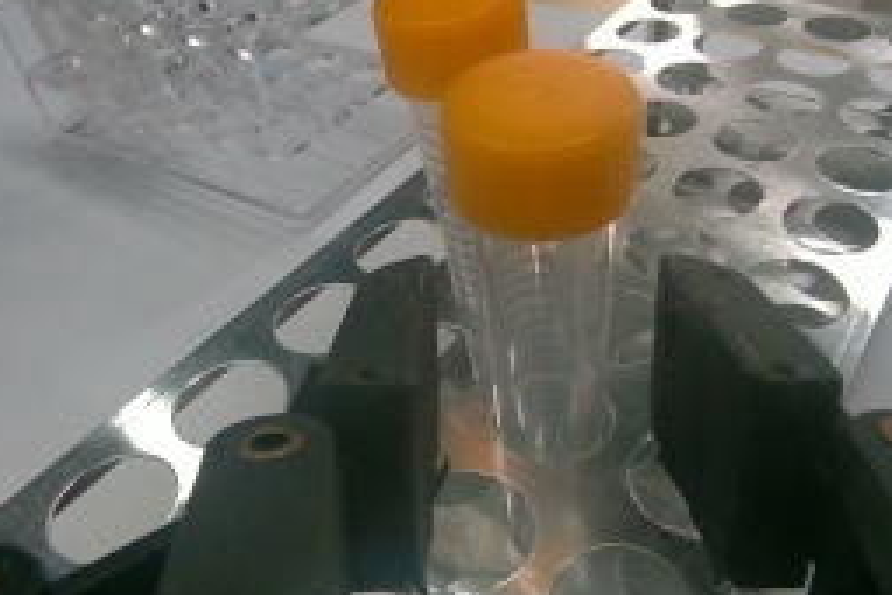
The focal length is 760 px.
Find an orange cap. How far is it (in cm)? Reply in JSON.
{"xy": [540, 110], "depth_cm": 7.6}
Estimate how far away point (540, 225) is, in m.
0.08
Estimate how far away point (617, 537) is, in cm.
10.5
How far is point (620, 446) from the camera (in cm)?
11.6
